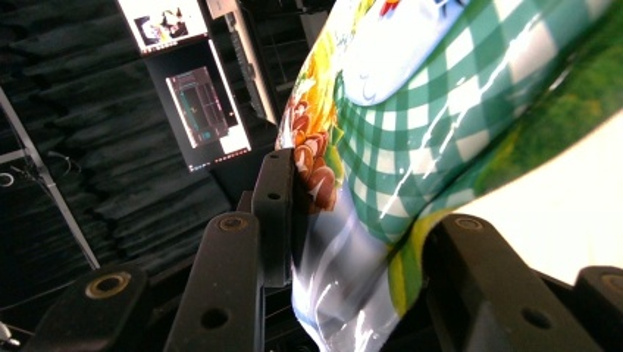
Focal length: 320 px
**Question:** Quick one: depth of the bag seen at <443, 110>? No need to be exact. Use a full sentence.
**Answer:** The distance from the camera to the bag seen at <443, 110> is 2 in.

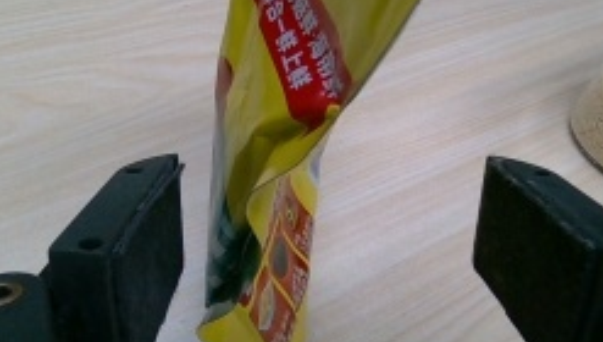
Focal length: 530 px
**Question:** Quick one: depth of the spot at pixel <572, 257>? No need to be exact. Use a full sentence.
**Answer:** The distance from the camera to the spot at pixel <572, 257> is 3 in.

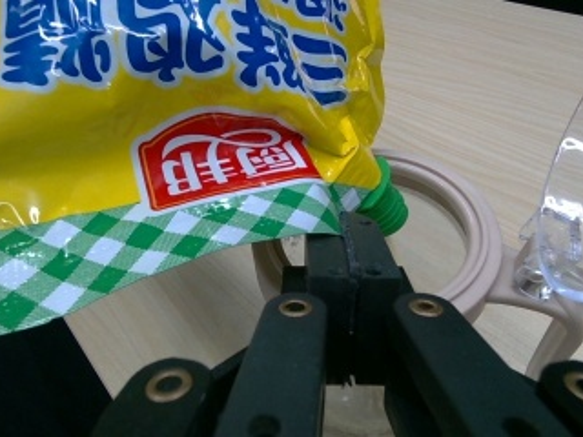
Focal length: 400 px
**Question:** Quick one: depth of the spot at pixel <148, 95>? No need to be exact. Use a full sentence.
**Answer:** The distance from the camera to the spot at pixel <148, 95> is 4 in.

